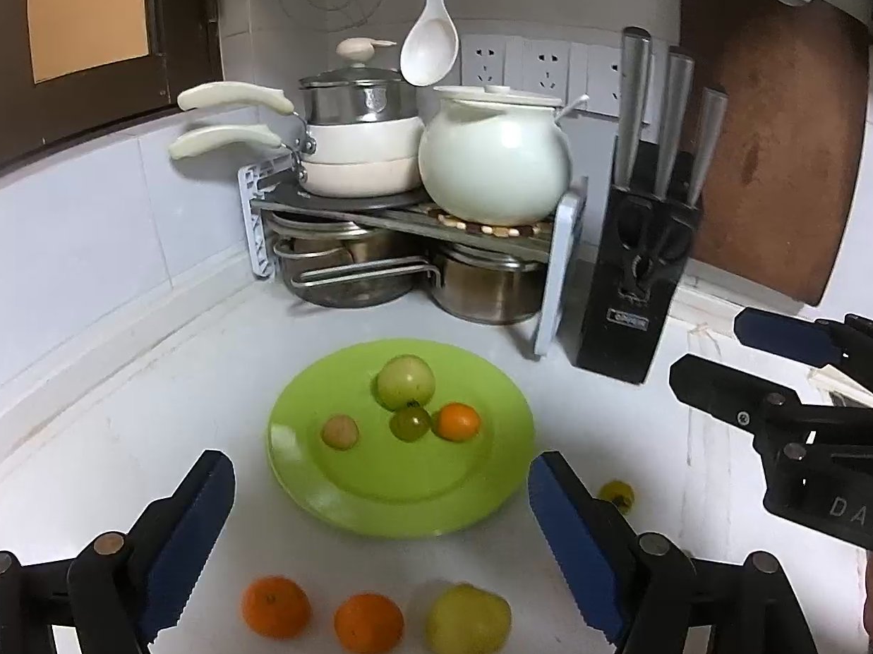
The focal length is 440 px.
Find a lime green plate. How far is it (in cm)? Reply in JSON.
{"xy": [386, 496], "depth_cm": 30.8}
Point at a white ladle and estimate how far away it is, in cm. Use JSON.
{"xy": [428, 45], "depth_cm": 40.3}
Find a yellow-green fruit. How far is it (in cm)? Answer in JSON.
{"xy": [468, 622], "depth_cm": 19.3}
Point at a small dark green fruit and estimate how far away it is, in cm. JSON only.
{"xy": [411, 423], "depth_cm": 34.5}
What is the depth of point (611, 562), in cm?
6.6
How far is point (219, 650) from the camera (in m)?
0.211
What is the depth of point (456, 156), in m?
0.361
